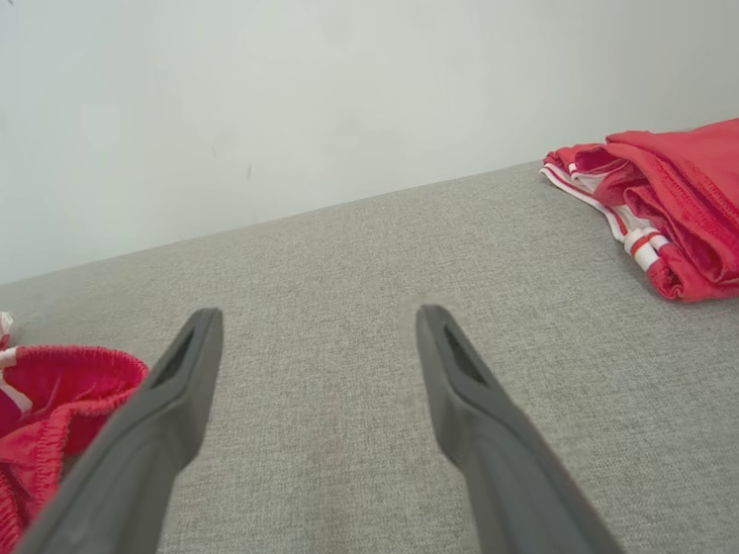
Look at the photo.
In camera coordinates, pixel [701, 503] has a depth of 155 mm.
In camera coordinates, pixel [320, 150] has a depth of 593 mm.
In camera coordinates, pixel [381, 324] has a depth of 254 mm.
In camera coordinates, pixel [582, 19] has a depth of 539 mm.
